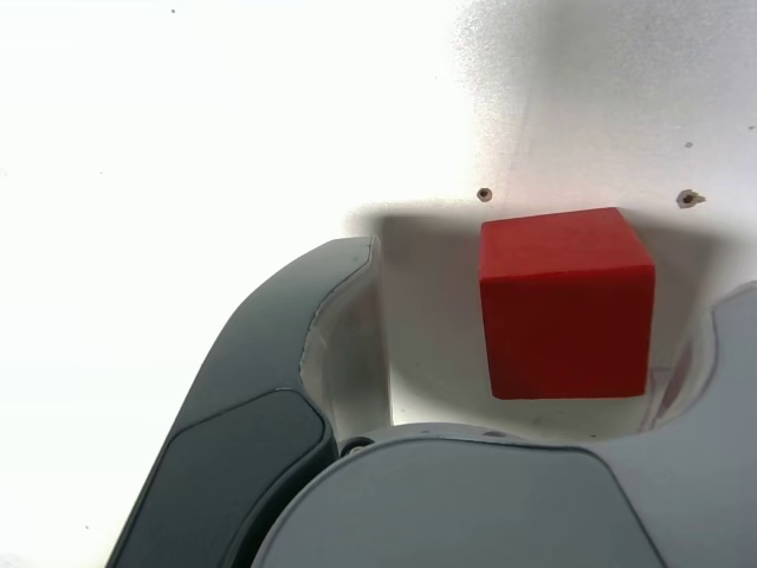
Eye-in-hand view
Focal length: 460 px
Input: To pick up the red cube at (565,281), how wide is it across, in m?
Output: 0.04 m
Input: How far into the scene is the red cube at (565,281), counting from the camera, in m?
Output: 0.11 m
